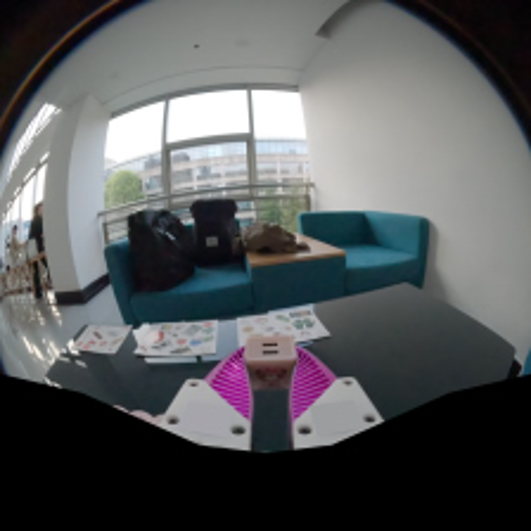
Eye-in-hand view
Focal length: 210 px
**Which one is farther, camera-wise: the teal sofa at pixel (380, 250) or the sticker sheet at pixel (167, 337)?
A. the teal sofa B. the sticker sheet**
A

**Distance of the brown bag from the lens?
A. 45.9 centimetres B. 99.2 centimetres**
B

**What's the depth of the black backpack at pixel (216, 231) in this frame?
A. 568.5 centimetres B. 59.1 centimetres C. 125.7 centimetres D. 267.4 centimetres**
C

